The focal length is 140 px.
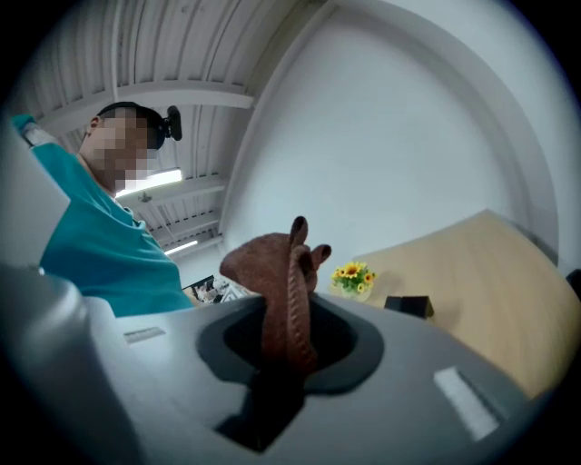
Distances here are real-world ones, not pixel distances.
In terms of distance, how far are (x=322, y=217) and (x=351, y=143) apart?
645mm

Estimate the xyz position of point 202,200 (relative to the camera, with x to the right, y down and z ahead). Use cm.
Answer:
(-201.7, -60.8, 276.9)

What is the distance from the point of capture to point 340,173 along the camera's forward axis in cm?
95.8

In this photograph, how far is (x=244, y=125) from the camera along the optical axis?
1352 millimetres

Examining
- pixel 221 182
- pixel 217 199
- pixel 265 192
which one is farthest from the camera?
pixel 217 199

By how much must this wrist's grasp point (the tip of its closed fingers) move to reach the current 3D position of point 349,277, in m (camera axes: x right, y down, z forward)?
(0.232, 0.142, 0.382)

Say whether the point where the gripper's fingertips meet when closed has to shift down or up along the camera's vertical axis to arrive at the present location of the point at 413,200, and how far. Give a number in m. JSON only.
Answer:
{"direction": "up", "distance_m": 0.216}

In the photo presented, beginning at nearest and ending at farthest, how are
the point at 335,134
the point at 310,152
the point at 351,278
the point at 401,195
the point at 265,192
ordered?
the point at 351,278, the point at 401,195, the point at 335,134, the point at 310,152, the point at 265,192

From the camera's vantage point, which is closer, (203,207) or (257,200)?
(257,200)

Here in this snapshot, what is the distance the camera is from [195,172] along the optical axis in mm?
1922

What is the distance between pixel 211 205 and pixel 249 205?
67.73 inches

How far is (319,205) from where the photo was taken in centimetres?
120.4

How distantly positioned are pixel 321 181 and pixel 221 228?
3512 millimetres

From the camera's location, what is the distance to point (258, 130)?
4.559ft

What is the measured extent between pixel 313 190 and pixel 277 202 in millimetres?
550

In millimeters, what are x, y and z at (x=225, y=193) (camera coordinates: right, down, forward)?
(-1247, -626, 2404)

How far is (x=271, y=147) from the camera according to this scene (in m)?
1.348

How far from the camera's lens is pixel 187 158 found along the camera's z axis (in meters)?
1.590

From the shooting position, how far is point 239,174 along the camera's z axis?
2.014 metres

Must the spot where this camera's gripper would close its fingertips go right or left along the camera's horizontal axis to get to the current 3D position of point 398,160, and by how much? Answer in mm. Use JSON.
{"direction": "right", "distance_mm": 653}

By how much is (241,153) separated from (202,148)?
61.1 centimetres

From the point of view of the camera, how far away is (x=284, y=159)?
1.286 meters

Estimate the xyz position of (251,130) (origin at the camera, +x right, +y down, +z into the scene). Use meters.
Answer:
(-0.469, -1.141, 1.388)

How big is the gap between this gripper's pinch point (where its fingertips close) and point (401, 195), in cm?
95.1

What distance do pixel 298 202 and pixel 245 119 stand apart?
3.836 feet

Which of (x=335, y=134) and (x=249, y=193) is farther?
(x=249, y=193)

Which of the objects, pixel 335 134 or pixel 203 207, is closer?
pixel 335 134
